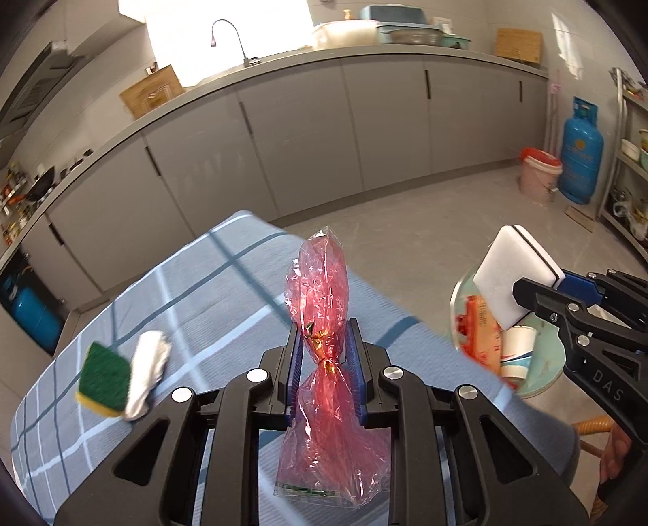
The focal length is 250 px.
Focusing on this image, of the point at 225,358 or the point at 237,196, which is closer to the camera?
the point at 225,358

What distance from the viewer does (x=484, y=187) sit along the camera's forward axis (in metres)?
1.161

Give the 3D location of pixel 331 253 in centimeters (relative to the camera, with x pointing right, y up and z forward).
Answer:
(0.5, 0.6, 13.1)

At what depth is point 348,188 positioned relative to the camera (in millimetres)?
1151

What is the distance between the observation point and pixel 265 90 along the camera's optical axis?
2.530ft

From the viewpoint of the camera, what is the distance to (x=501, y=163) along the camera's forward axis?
4.078 feet

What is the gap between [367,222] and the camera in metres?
1.123

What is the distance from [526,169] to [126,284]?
235.2 cm

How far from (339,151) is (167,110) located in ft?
2.477

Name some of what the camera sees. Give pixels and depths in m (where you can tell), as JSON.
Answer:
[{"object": "orange wrapper", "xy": [479, 324], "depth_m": 0.338}, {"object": "red plastic bag", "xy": [319, 283], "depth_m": 0.125}, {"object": "blue gas bottle", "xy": [578, 162]}, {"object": "paper cup", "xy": [517, 347], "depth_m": 0.295}, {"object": "white crumpled cloth", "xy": [147, 364], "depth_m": 0.194}]

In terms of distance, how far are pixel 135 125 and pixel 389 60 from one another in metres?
1.080

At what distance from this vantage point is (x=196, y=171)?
90.6cm

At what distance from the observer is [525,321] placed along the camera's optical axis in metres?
0.344

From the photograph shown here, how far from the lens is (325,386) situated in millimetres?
106

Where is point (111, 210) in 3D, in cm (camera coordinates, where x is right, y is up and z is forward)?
(-100.7, 26.3, 86.1)

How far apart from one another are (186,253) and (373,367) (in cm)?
35.5

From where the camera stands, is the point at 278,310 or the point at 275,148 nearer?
the point at 278,310

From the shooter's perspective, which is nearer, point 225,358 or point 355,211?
point 225,358
